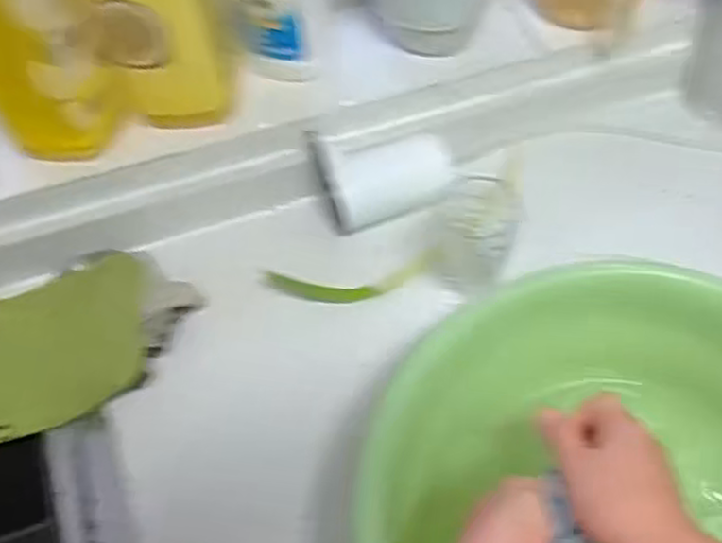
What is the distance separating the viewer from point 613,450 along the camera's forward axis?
1.214 ft

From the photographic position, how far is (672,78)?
30.40 inches

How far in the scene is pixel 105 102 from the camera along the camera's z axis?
0.656 metres

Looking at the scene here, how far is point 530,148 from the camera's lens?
2.830 ft

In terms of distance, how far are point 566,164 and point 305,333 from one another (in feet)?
1.318

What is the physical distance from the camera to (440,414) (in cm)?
48.8

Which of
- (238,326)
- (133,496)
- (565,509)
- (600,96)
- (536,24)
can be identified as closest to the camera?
(565,509)

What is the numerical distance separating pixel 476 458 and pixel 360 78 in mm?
389

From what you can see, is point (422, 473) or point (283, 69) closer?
point (422, 473)

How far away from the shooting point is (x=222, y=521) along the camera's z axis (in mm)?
555

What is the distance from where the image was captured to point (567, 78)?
75.7 cm

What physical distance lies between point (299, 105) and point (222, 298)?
200 mm

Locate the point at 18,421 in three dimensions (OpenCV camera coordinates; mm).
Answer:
(-262, 120, 613)

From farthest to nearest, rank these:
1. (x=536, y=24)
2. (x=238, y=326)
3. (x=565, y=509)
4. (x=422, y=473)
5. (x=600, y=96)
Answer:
(x=600, y=96) > (x=536, y=24) > (x=238, y=326) > (x=422, y=473) > (x=565, y=509)

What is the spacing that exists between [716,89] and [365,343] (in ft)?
1.503

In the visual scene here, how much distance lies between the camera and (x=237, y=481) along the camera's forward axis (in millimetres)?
568

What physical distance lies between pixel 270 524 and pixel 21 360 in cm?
24.3

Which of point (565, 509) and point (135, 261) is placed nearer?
point (565, 509)

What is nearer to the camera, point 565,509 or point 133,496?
point 565,509

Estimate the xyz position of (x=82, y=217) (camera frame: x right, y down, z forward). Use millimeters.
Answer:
(-235, -43, 692)

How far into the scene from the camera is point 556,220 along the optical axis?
0.881 meters

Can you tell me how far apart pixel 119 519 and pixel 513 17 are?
22.27 inches

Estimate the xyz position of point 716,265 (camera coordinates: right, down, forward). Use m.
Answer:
(0.414, -0.008, 0.808)
